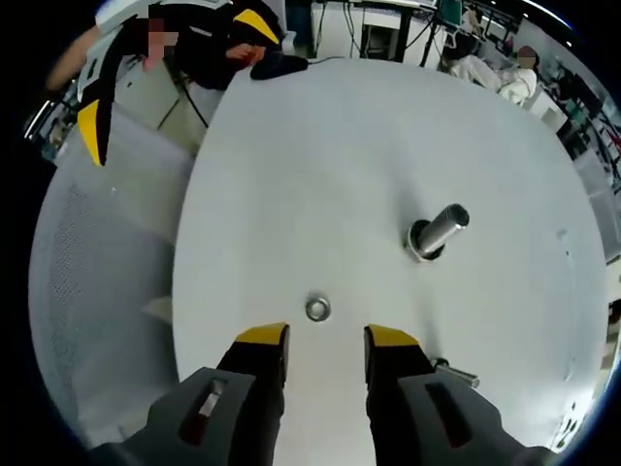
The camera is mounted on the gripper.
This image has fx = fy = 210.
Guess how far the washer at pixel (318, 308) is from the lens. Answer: 15.5cm.
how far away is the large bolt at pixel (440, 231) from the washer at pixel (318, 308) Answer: 10.6cm.
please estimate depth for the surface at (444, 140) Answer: 21.7cm.
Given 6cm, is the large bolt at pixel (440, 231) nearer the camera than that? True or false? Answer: False.
